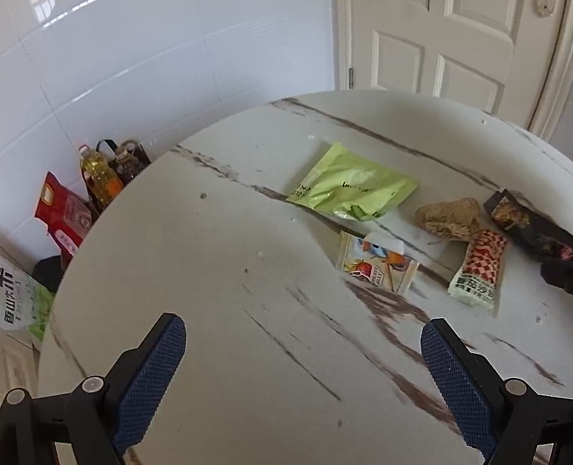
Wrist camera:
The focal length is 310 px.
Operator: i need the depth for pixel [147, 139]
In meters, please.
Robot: 1.112
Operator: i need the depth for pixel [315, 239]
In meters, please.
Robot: 0.240
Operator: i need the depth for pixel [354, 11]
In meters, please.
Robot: 1.055
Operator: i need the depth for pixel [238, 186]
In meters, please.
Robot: 0.286
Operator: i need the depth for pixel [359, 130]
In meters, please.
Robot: 0.311
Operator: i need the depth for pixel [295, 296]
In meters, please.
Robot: 0.215
